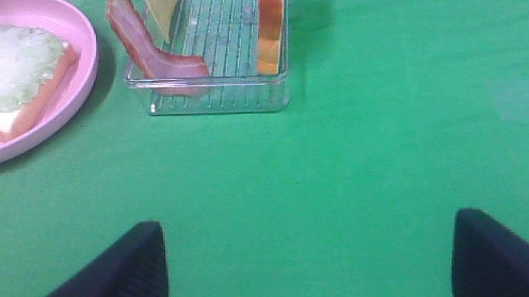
Estimate how far from the lens the bacon at (x=156, y=63) is. [m] Roughly is fine. -> around 0.48 metres
Left of the end effector or right of it, where's the bacon at (x=156, y=63)? -> left
